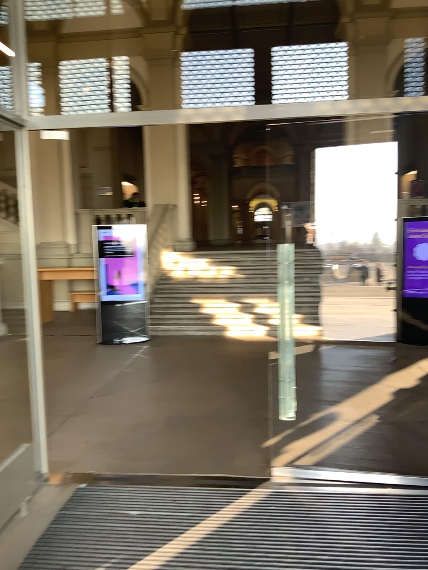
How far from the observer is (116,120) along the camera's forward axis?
298 cm

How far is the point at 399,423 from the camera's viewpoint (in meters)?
3.88

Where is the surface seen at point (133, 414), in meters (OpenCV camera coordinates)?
(-0.71, 1.21, 4.22)

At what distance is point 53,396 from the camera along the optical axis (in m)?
4.66

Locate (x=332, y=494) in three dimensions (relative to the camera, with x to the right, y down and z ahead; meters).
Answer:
(0.72, 1.30, 2.86)

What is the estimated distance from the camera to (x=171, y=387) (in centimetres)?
498

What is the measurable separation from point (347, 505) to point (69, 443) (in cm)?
208

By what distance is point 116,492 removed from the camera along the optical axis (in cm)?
294

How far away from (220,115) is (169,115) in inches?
12.9

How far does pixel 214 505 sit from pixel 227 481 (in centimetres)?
29

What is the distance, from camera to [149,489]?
296 cm

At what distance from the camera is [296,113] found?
2730mm

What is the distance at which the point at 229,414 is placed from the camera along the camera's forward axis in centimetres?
420

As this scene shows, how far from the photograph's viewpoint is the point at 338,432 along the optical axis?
12.3ft

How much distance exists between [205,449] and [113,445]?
0.70 meters

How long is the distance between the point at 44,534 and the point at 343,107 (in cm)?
289

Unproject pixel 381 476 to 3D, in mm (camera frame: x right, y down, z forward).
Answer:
(1071, 1262, 3020)
